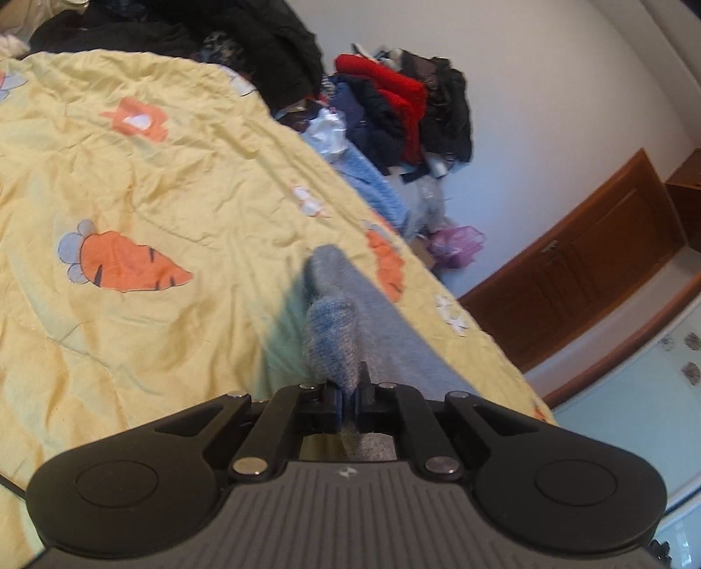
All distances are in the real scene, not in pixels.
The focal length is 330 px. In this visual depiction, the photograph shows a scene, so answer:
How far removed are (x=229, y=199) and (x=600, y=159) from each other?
8.452 feet

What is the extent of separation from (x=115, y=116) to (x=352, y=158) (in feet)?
2.119

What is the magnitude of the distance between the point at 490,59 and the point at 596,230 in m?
1.450

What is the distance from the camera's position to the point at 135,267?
185 mm

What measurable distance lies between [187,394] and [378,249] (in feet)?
1.323

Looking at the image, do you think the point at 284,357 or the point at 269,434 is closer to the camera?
the point at 269,434

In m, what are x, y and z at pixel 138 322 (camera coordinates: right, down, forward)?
(-0.124, 0.019, 0.165)

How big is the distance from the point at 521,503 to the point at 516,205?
2.437 meters

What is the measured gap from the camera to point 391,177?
5.624 ft

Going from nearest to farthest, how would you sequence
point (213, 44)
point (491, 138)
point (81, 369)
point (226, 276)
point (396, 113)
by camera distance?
point (81, 369)
point (226, 276)
point (213, 44)
point (396, 113)
point (491, 138)

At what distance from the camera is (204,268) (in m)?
0.234

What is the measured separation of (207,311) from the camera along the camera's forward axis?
0.693ft

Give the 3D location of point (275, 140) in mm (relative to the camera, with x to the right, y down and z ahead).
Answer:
(-116, -242, 480)

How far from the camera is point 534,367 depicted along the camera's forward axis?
8.005ft

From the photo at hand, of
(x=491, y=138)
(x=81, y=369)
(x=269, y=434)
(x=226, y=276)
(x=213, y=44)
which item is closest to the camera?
(x=269, y=434)

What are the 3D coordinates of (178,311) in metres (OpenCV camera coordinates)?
(-0.108, 0.013, 0.191)

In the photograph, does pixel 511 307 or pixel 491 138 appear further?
pixel 511 307

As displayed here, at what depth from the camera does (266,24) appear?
49.2 cm

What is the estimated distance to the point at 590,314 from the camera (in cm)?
212.8

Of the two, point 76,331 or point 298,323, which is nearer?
point 76,331

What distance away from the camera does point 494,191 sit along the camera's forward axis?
82.13 inches

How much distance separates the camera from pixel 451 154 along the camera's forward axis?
183.9 cm

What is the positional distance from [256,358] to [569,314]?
2699mm
